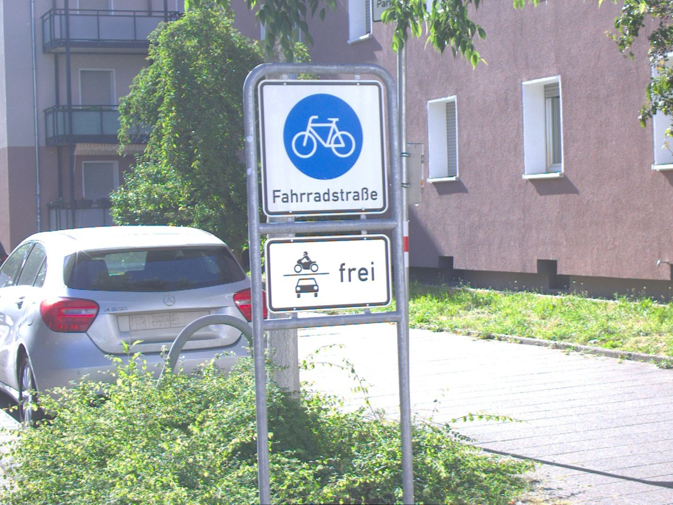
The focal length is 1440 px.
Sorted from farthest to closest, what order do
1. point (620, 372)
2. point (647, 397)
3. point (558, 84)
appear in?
point (558, 84) → point (620, 372) → point (647, 397)

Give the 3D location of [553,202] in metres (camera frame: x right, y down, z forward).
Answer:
(3.14, -0.71, 20.83)

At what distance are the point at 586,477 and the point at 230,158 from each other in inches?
709

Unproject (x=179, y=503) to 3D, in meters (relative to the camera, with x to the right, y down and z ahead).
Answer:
(-0.67, 1.07, 6.21)

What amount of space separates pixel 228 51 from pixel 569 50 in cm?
789

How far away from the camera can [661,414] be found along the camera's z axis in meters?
10.0

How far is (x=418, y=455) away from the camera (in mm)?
7296

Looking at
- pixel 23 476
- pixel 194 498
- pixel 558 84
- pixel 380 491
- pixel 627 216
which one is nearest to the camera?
pixel 194 498

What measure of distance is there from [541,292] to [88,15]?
25646 millimetres

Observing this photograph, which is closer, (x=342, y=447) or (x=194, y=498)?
(x=194, y=498)

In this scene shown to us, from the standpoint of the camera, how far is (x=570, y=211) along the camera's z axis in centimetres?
2046

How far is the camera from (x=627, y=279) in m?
19.1

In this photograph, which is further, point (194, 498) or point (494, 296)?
point (494, 296)

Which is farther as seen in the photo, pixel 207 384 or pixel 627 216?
pixel 627 216

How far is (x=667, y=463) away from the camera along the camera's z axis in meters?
8.23

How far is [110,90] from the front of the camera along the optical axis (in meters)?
44.5

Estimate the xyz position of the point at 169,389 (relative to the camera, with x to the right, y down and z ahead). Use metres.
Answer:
(-0.92, 0.75, 7.97)

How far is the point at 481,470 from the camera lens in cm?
718

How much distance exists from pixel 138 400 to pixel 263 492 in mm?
1368

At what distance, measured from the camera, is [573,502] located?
24.2 feet

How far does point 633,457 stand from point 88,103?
37.1m

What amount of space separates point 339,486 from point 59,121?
3811cm

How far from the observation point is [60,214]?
1719 inches
